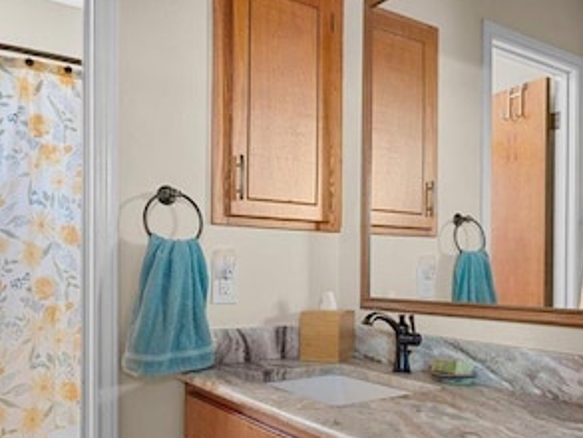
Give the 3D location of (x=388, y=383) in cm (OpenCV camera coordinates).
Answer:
(29, 48, 163)

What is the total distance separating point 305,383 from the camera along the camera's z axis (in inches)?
71.1

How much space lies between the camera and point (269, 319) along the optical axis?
2076 mm

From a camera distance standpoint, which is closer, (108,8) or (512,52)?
(512,52)

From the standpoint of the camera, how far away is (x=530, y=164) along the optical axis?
4.80ft

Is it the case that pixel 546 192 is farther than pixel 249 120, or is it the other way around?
pixel 249 120

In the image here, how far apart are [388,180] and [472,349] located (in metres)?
0.67

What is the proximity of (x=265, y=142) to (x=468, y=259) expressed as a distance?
83 centimetres

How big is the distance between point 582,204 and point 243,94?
3.85 ft

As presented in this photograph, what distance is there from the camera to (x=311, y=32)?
2199 mm

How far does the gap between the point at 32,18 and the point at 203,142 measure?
161 centimetres

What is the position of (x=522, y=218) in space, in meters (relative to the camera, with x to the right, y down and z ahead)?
(0.61, 0.00, 1.47)

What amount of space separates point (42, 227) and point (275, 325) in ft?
4.54

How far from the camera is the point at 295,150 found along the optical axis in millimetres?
2122

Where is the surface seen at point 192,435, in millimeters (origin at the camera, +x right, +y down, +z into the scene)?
(-301, 675, 1810)

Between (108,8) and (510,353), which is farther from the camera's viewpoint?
(108,8)

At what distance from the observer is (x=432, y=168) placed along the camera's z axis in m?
1.79

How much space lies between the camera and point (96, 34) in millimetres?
1869

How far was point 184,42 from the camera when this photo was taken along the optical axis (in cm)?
201

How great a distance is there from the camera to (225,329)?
1974mm

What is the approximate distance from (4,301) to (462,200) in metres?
2.12
